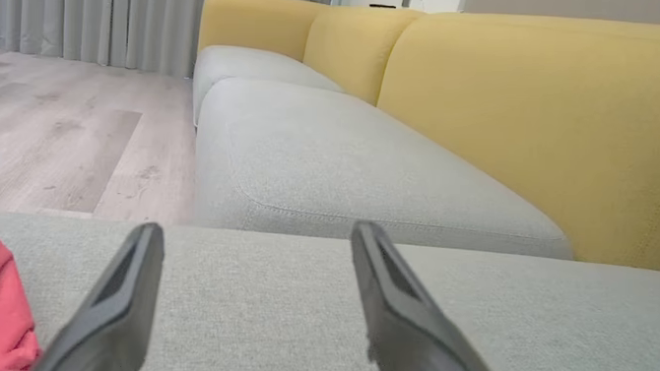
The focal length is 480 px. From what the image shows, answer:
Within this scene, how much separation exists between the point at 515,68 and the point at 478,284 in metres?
0.77

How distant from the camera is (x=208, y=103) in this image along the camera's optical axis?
4.568 ft

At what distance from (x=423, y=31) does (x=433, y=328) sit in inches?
61.40

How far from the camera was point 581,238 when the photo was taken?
85.0 centimetres

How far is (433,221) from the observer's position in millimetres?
730

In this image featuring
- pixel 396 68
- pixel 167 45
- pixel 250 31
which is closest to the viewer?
pixel 396 68

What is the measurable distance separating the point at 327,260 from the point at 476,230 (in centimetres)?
38.4

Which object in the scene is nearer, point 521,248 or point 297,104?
point 521,248

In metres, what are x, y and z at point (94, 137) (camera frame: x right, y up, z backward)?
(-0.902, 0.188, -1.744)

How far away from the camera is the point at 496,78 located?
3.729ft

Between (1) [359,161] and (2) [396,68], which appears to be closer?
(1) [359,161]

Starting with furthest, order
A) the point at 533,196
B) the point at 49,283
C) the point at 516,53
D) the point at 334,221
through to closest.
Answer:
the point at 516,53
the point at 533,196
the point at 334,221
the point at 49,283

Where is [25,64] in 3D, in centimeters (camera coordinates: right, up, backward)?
(-187.5, 75.8, -273.7)

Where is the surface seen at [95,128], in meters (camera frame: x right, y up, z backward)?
(-0.961, 0.238, -1.868)

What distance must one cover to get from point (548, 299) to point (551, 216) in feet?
1.65

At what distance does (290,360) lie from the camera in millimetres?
283

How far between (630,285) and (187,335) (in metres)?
0.49

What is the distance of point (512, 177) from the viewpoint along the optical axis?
1.03 metres

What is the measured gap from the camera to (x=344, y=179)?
74.3 cm

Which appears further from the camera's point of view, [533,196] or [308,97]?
[308,97]

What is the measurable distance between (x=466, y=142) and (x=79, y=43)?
119.88 inches

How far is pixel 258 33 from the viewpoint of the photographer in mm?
2737

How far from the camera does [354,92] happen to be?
1917 mm
